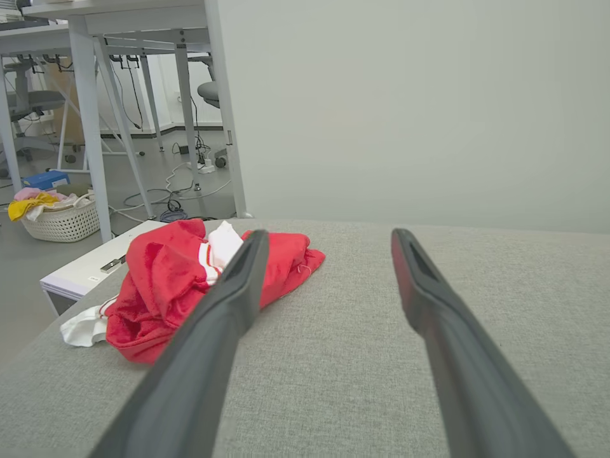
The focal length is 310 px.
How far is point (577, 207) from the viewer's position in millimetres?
614

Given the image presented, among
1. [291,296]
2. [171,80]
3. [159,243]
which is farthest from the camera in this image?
[171,80]

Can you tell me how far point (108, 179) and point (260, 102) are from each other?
1.700 metres

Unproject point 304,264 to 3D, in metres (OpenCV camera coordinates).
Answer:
(0.000, 0.040, 0.360)

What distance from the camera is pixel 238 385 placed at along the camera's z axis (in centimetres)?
25.1

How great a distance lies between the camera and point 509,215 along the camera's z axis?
0.656 metres

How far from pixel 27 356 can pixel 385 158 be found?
637 mm

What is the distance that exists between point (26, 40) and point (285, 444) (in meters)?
1.558

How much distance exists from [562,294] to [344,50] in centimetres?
52.8

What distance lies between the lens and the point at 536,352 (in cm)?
25.0

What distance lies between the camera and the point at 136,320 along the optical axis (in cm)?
27.5

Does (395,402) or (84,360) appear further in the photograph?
(84,360)

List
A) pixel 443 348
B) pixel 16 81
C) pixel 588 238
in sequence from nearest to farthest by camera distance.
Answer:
pixel 443 348, pixel 588 238, pixel 16 81

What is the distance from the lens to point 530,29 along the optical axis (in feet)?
1.605

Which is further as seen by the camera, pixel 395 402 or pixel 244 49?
pixel 244 49

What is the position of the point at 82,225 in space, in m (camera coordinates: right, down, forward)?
(-0.862, -0.014, 1.206)

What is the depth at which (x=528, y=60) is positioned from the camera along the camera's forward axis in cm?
51.2

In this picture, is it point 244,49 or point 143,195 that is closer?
point 244,49

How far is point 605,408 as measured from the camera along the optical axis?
20.7cm

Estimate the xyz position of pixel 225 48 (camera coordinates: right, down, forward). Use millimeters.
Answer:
(-165, -375, 630)

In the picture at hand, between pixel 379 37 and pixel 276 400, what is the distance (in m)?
0.600

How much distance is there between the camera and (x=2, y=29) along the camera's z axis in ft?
3.478

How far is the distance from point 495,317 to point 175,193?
165.1 centimetres
